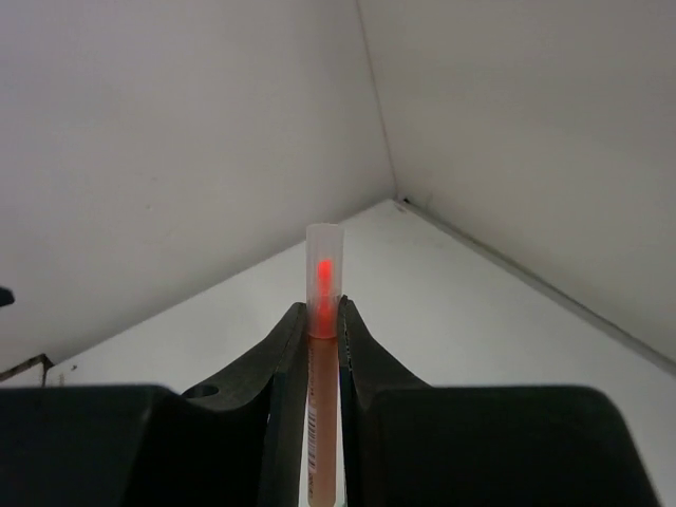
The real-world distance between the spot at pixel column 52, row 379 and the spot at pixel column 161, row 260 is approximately 253 millimetres.
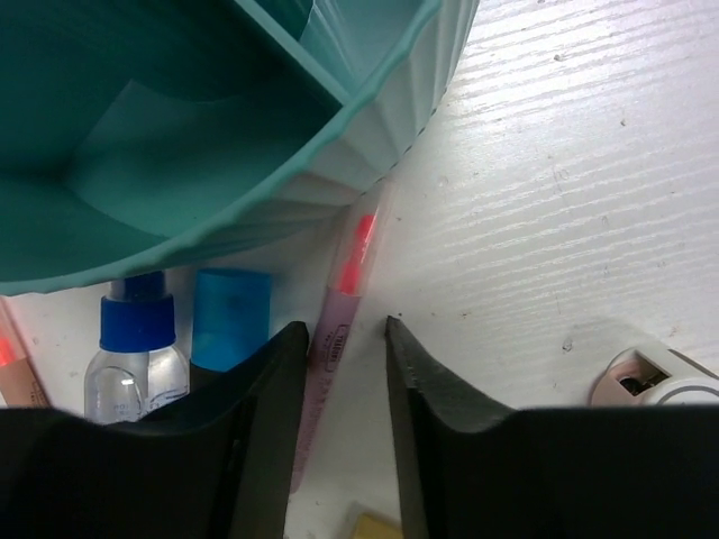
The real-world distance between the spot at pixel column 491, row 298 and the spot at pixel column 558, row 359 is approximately 30 millimetres.
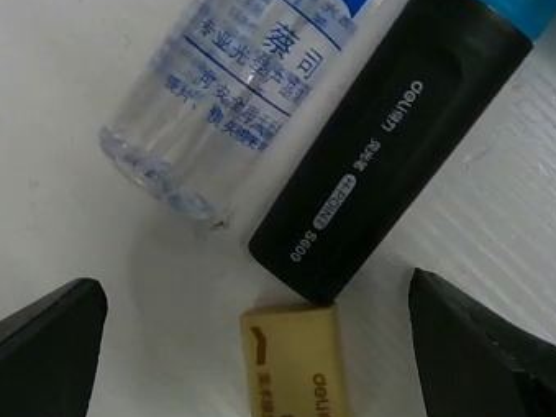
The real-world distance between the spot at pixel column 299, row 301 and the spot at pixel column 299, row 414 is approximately 26 millimetres.
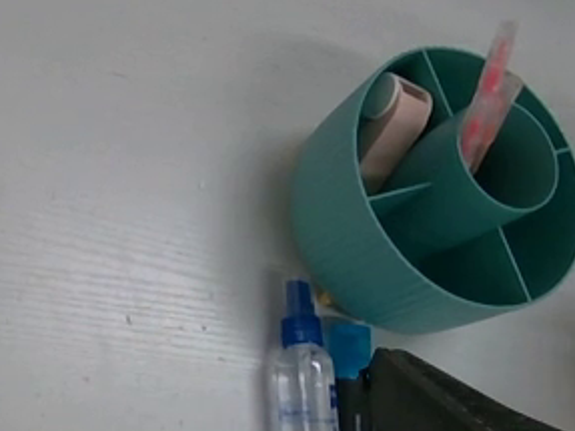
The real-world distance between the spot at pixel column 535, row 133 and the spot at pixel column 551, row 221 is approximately 63 millimetres.
